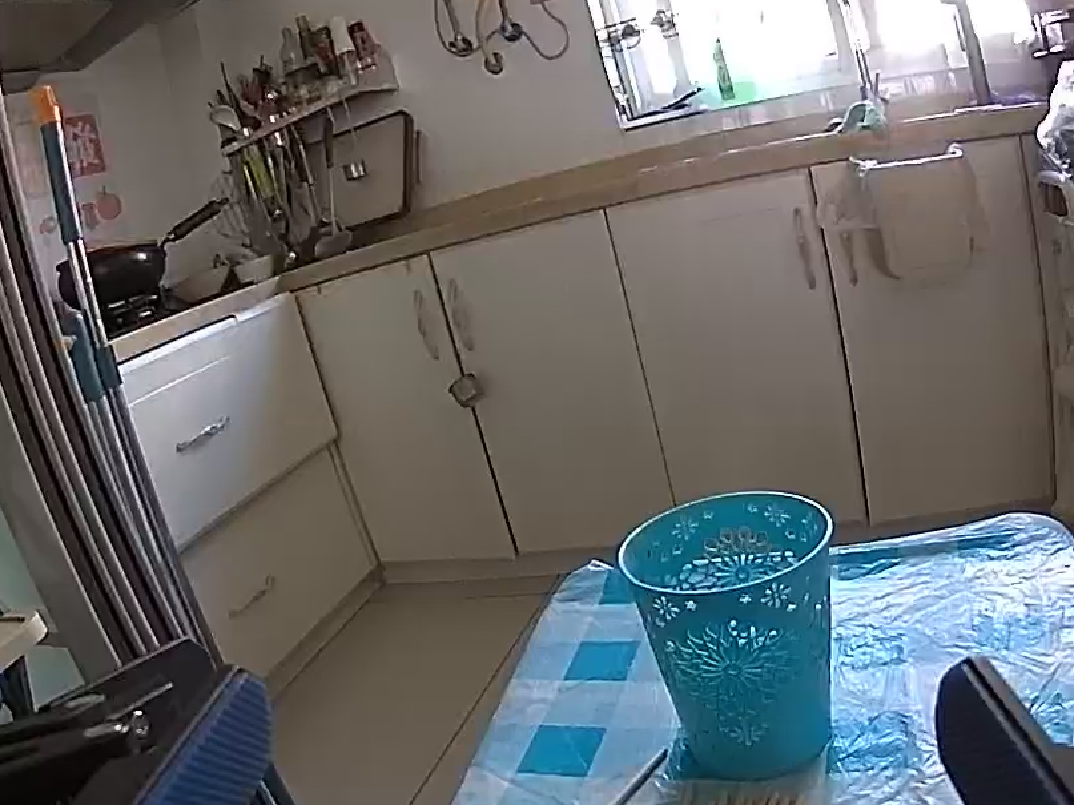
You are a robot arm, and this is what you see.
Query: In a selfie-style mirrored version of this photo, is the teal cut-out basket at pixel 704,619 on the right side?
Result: no
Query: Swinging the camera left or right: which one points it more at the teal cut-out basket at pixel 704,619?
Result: right
